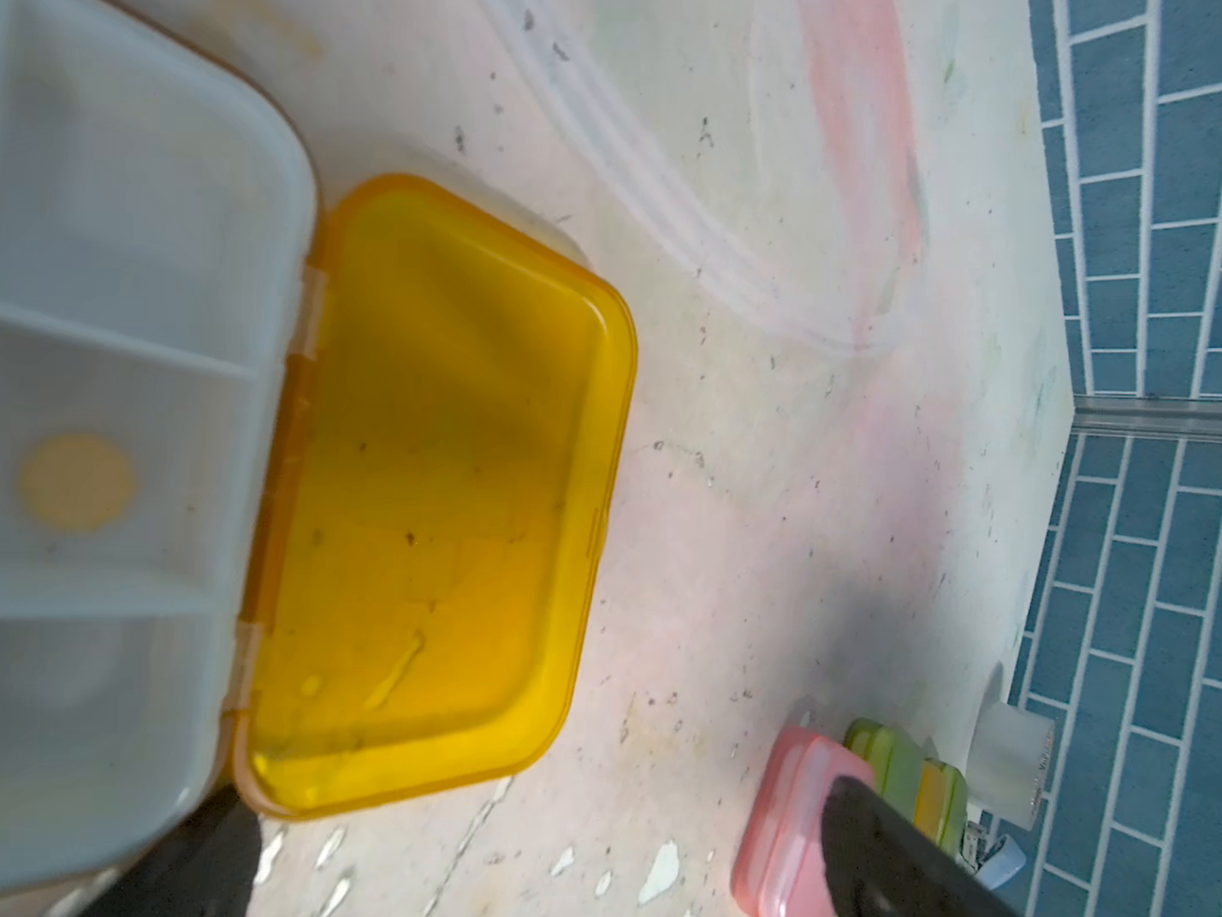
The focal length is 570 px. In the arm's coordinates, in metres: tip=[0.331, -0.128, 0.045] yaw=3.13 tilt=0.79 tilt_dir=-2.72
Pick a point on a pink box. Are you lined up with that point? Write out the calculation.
Pink box: pixel (777, 884)
Where the gripper would land if lowered straight down: (435, 705)
Offset right in the picture ~ 0.133 m
Offset up in the picture ~ -0.114 m
Picture right, in the arm's axes = (cos(yaw), sin(yaw)) = (cos(3.13), sin(3.13)) = (-1.000, 0.012)
Picture up, in the arm's axes = (-sin(yaw), cos(yaw)) = (-0.012, -1.000)
Move = offset right * picture right + offset up * picture up = 0.133 * (-1.000, 0.012) + (-0.114) * (-0.012, -1.000) = (-0.132, 0.116) m
Goal = tip + move = (0.331, -0.128) + (-0.132, 0.116) = (0.199, -0.012) m
Distance to move = sqrt((-0.132)**2 + 0.116**2) = 0.176 m
Lined up (within 0.02 m)? 0.176 >= 0.02, so no
